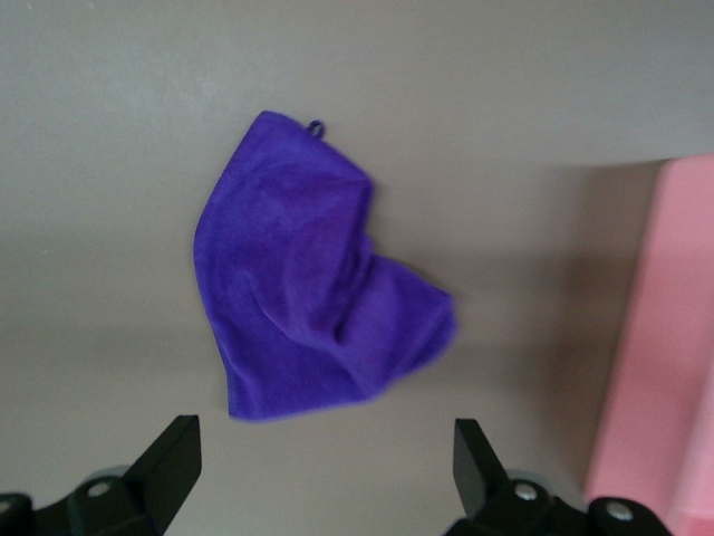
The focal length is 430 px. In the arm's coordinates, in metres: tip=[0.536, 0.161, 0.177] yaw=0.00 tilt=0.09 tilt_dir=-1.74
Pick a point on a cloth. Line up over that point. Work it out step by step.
Cloth: at (318, 318)
Going straight down, the gripper lands at: (344, 321)
Gap right in the image: about -0.016 m
Gap up in the image: about 0.005 m
Image right, in the arm's axes = (cos(yaw), sin(yaw)) = (cos(0.00), sin(0.00)) = (1.000, 0.000)
Image up, in the arm's axes = (-sin(yaw), cos(yaw)) = (0.000, 1.000)
Move = gap right * image right + gap up * image up = -0.016 * (1.000, 0.000) + 0.005 * (0.000, 1.000) = (-0.016, 0.005) m
Target = tip + move = (0.536, 0.161) + (-0.016, 0.005) = (0.520, 0.166) m
Length of the move = sqrt((-0.016)^2 + 0.005^2) = 0.017 m
Lined up to begin with (within 0.02 m)? 0.017 < 0.02, so yes
